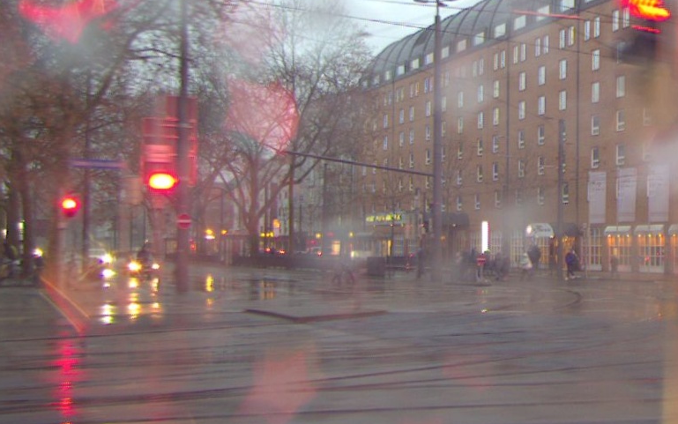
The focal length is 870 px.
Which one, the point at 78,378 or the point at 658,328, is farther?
the point at 78,378

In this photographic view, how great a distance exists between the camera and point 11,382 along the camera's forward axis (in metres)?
10.6

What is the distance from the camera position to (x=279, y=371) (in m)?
10.9

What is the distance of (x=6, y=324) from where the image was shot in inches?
678

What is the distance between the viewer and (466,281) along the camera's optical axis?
4044cm

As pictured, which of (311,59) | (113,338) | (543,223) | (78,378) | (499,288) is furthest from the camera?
(543,223)

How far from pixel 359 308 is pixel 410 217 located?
28.7 metres

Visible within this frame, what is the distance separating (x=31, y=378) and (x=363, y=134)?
45.5 metres

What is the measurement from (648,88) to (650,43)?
0.32m

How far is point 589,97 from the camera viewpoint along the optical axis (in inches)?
2906

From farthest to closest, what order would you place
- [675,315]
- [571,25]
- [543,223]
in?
[543,223], [571,25], [675,315]

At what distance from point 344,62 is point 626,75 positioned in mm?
57357

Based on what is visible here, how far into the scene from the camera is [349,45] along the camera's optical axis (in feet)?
207

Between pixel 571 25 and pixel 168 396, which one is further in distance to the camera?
pixel 168 396

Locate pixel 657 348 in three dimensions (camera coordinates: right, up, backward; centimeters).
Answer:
(220, -91, -572)

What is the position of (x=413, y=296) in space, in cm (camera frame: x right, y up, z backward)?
(357, -380, -4060)

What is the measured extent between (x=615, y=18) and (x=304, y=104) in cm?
6424

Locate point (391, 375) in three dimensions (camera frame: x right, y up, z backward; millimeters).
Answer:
(680, -1961, -10827)

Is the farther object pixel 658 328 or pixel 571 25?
pixel 571 25

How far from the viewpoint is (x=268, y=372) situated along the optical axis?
11060mm

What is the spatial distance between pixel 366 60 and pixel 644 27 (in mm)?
65665

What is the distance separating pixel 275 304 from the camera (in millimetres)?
20692

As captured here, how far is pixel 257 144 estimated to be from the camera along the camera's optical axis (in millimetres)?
76730
